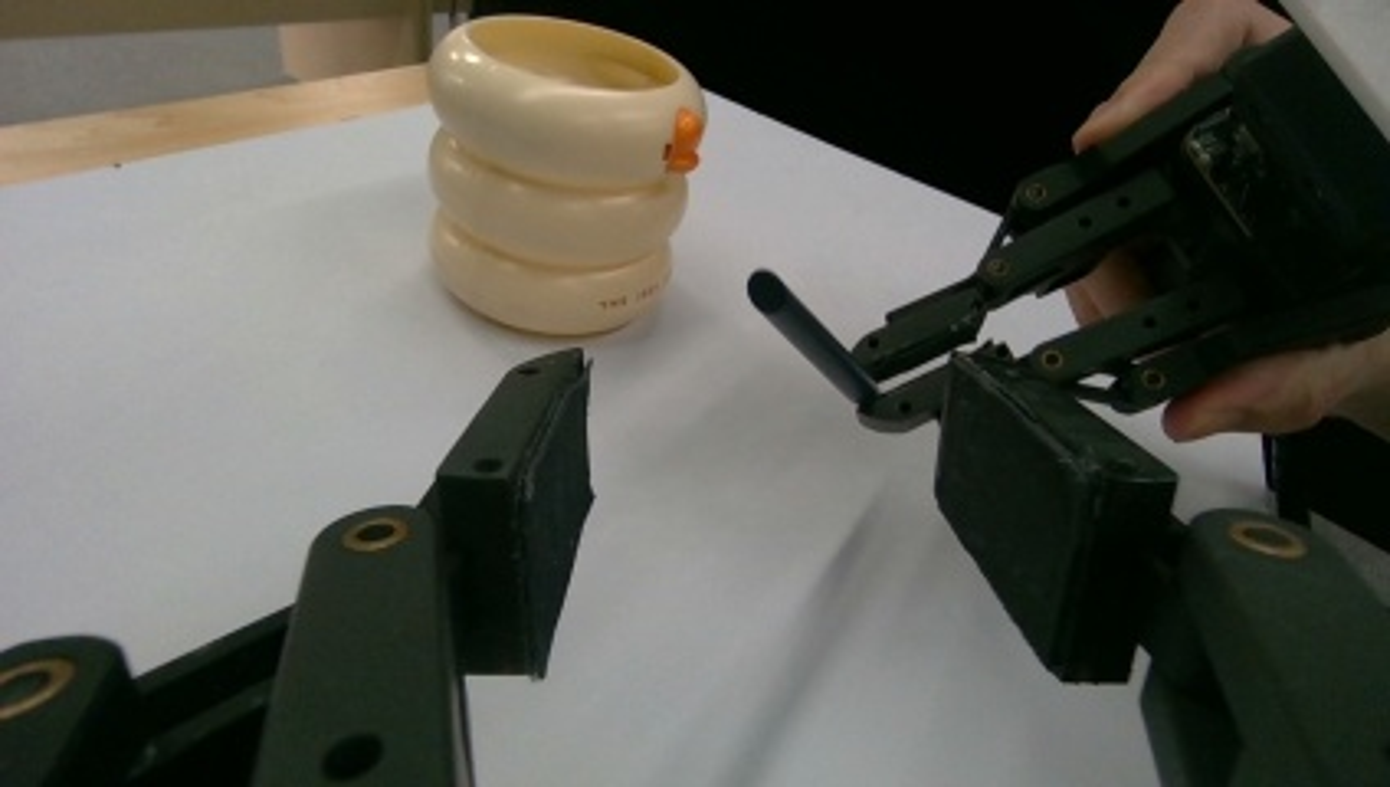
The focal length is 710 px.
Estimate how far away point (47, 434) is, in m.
0.207
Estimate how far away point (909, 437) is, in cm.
29.1
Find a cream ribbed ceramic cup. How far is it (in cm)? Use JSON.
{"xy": [565, 103], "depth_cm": 23.0}
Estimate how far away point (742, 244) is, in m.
0.385
